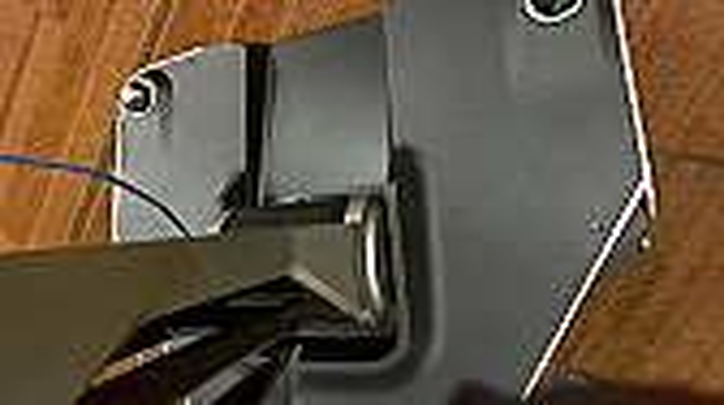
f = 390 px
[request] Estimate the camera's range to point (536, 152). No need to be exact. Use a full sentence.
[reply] The camera is separated from point (536, 152) by 14 inches.
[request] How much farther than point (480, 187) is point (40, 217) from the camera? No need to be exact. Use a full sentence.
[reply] Behind point (480, 187), at a greater camera distance, sits point (40, 217), by 26 inches.
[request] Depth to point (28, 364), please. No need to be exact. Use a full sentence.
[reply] Point (28, 364) has a depth from the camera of 4 inches.
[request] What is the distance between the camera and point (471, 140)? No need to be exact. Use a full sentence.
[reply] The estimated depth of point (471, 140) from the camera is 15 inches.
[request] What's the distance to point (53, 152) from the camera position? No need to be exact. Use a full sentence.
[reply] The range from the camera to point (53, 152) is 40 inches.
